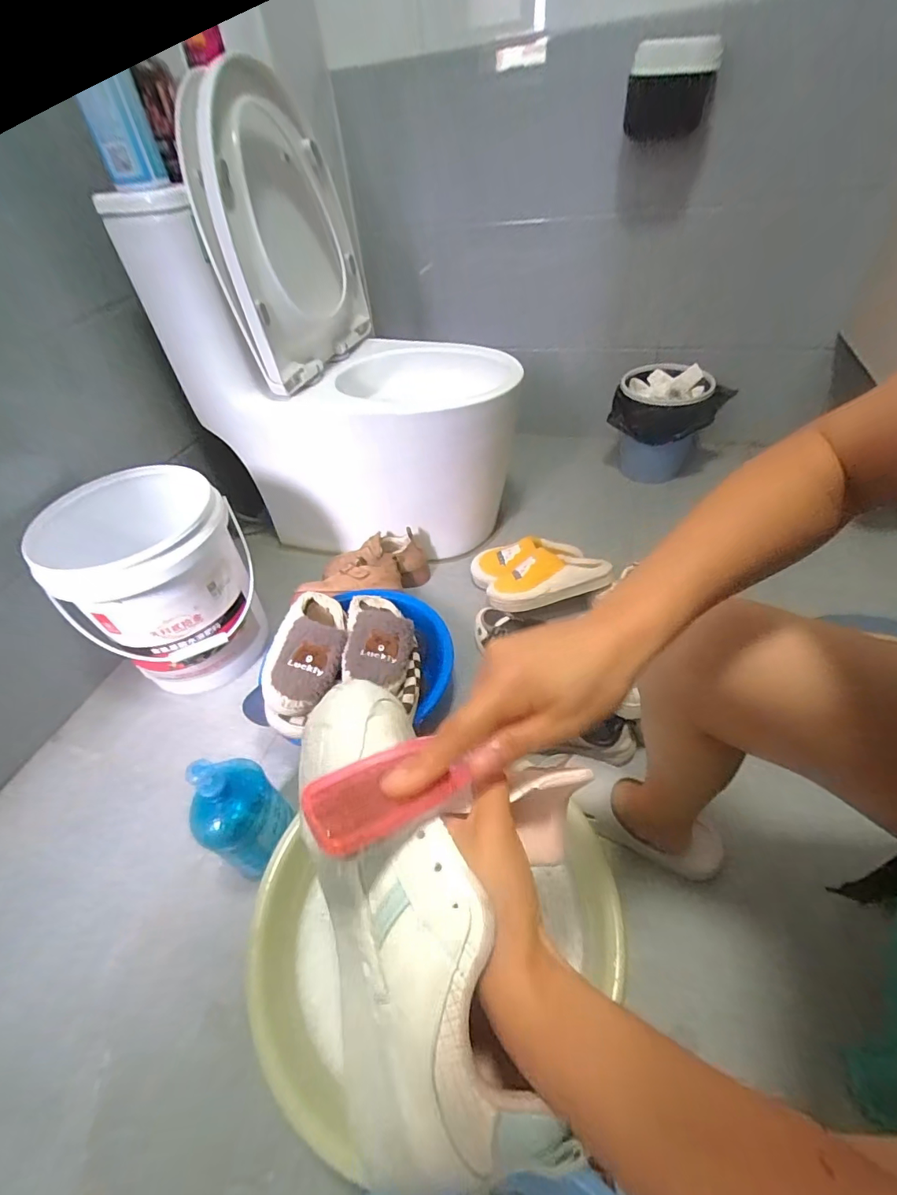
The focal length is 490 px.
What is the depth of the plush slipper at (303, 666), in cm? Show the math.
Edges: (332, 597), (274, 730)
Real size across the view ≈ 24.2 cm
Size in the image = √((332 − 274)² + (730 − 597)²) = 145 px
Depth = focal length × real size ÷ size in the image = 490 × 24.2 ÷ 145 = 81.8 cm
